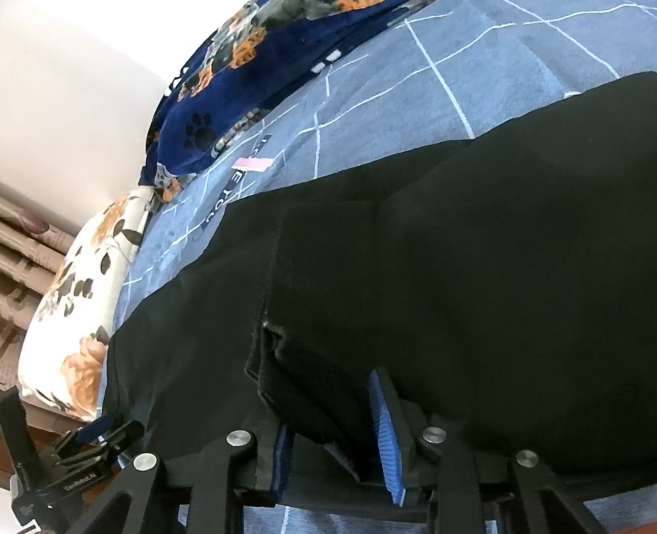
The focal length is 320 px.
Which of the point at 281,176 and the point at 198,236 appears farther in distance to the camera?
the point at 198,236

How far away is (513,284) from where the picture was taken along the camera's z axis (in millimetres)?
100

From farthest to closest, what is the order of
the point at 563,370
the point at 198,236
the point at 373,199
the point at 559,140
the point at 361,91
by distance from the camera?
the point at 198,236 → the point at 361,91 → the point at 373,199 → the point at 559,140 → the point at 563,370

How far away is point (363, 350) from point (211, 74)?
0.498 metres

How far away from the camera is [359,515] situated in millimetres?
92

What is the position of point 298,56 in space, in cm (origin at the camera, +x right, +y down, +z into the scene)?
(-4.1, -29.0, 36.0)

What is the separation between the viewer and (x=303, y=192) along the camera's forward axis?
0.218 m

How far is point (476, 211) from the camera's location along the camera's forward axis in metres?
0.122

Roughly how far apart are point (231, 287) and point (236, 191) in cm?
17.2

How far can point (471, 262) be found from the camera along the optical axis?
0.376 feet

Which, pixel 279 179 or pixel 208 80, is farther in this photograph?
pixel 208 80

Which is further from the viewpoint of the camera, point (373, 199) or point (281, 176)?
point (281, 176)

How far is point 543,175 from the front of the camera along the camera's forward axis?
107 mm

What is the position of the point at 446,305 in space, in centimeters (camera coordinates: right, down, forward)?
(4.5, 1.4, 11.5)

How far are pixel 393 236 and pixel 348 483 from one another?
11.0 centimetres

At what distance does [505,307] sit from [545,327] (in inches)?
0.67

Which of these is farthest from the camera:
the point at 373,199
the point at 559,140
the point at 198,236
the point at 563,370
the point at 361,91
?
the point at 198,236

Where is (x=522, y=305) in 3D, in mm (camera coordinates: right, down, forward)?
(68, 12, 95)

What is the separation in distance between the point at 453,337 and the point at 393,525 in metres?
0.077

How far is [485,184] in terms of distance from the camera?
0.125 metres

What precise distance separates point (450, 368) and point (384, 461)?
0.044 meters

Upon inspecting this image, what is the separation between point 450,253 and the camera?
12.3 cm

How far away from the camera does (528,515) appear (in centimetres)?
4.0
